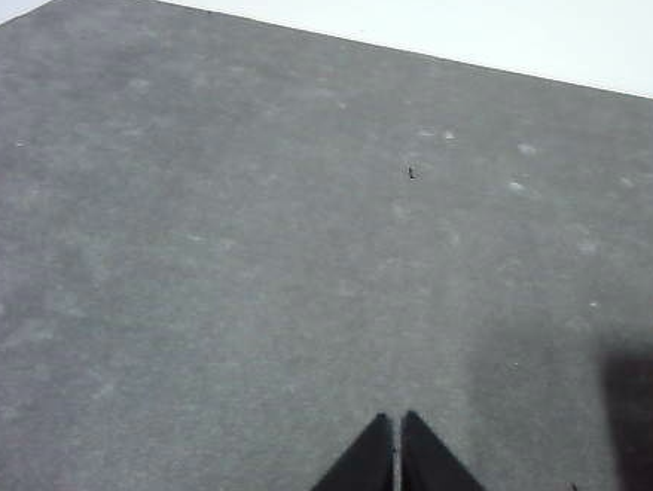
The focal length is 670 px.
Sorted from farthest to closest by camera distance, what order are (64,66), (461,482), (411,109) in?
1. (411,109)
2. (64,66)
3. (461,482)

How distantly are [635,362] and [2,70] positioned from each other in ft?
1.569

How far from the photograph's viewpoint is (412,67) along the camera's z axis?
27.25 inches

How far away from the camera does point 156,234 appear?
1.247 ft

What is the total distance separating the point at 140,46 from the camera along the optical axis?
0.621m

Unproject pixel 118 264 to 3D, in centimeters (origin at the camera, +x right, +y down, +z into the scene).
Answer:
(-10.3, 1.0, 35.4)

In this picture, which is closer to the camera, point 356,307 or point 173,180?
point 356,307

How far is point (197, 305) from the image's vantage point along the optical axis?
33.4 cm

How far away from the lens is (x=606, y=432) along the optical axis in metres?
0.292

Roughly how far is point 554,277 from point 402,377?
0.462 feet

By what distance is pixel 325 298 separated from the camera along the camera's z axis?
352 mm

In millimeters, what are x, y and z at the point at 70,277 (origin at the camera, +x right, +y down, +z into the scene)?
(-121, 16, 341)

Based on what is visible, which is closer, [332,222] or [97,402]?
[97,402]

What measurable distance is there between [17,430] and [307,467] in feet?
0.349

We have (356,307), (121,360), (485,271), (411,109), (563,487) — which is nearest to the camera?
(563,487)

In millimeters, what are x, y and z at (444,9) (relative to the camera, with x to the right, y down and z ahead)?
(123, -246, 706)

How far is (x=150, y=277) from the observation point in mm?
349

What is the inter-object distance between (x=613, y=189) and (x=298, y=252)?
0.275 m

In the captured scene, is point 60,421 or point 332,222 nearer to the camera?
point 60,421

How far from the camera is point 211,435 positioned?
27.0 cm

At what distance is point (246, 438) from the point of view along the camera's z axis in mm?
270

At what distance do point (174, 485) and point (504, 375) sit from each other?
15.7cm

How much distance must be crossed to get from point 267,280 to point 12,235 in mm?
127
